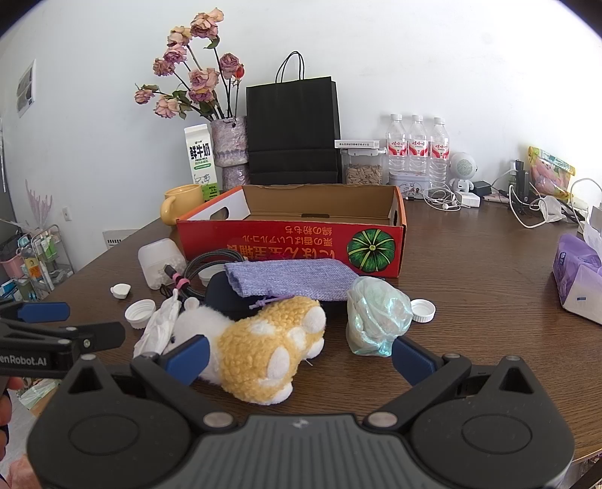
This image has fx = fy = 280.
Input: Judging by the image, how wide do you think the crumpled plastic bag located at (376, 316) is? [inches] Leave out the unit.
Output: 2.1
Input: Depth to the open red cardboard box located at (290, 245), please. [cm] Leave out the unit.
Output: 35.6
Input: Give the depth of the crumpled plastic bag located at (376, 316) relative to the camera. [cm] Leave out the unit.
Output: 21.3
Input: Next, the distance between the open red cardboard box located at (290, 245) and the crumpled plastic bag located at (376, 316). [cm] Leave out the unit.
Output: 17.6
